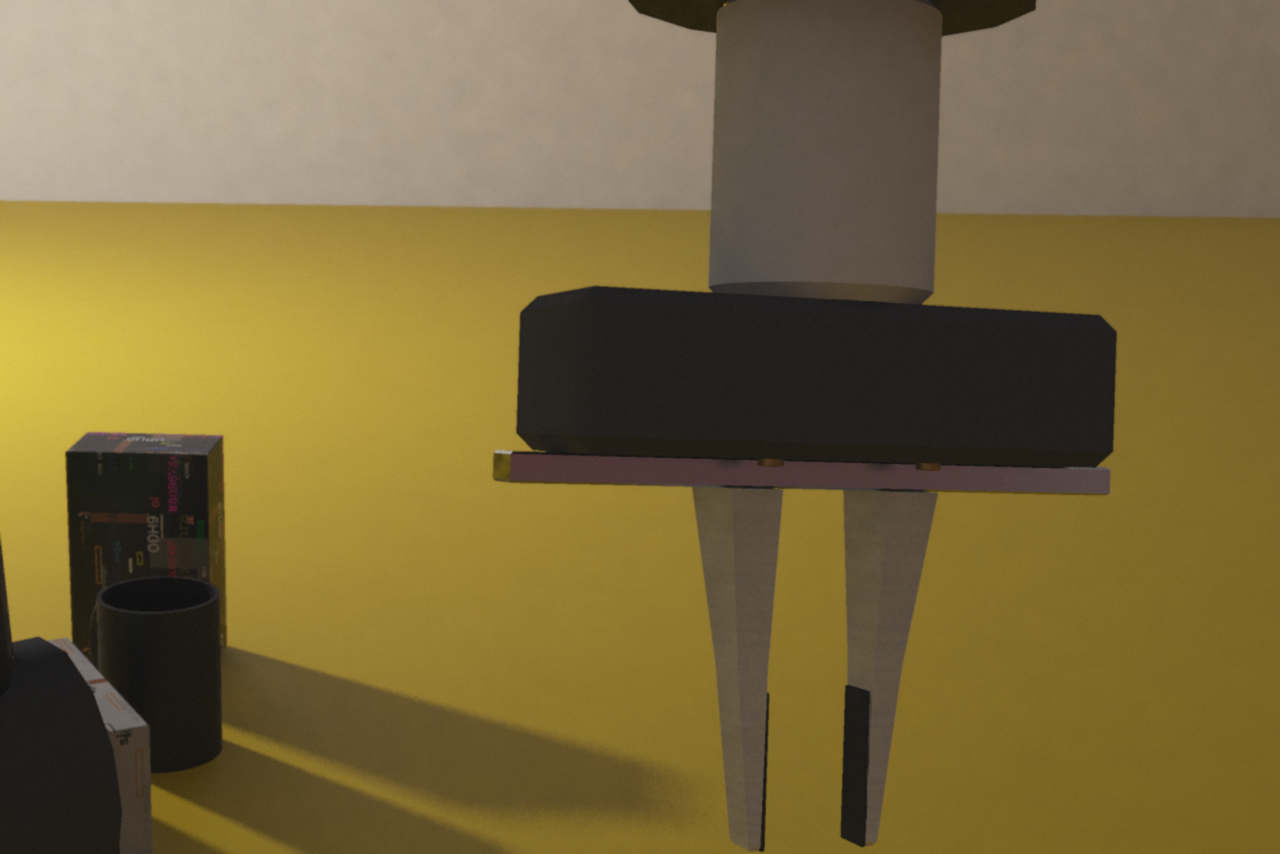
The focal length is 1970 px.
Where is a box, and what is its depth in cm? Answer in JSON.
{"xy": [143, 515], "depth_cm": 143.3}
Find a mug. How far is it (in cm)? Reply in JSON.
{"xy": [164, 663], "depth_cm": 126.6}
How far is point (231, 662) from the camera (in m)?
1.486
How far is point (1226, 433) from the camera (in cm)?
235.0
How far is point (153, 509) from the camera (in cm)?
143.3
